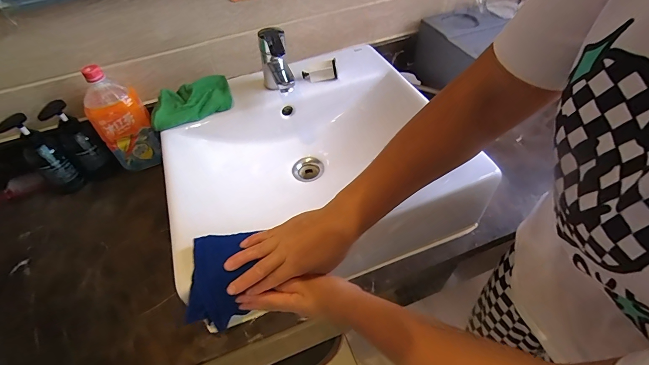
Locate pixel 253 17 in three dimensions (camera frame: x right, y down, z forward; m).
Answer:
(-0.142, -0.329, 0.663)

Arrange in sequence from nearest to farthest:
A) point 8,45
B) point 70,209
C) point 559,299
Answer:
1. point 559,299
2. point 8,45
3. point 70,209

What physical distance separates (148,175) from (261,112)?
28.2 centimetres

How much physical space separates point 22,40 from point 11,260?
0.38 meters

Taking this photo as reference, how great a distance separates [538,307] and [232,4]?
2.224 feet

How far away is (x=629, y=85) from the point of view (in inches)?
8.35

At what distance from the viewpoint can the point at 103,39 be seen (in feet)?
1.96

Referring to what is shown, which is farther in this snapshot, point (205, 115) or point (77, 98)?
point (77, 98)

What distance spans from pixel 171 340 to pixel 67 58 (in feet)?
1.72

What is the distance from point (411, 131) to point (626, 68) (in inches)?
7.24

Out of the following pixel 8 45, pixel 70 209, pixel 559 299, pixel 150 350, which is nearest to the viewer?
pixel 559 299

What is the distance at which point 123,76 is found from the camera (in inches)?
25.40

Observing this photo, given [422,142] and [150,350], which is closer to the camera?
[422,142]

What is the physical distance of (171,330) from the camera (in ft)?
1.59

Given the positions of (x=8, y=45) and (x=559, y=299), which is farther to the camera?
(x=8, y=45)

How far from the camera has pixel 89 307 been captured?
0.52 meters

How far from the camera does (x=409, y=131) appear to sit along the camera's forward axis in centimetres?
37.3

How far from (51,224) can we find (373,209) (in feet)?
2.11

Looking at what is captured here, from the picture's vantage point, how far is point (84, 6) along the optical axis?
1.822 feet

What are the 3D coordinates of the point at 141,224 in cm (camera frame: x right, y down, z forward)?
(-34.3, 7.8, 61.6)

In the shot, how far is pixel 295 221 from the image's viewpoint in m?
0.40

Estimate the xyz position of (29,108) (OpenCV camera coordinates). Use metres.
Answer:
(-0.571, -0.142, 0.636)

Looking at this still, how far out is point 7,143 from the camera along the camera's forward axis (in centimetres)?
65.0
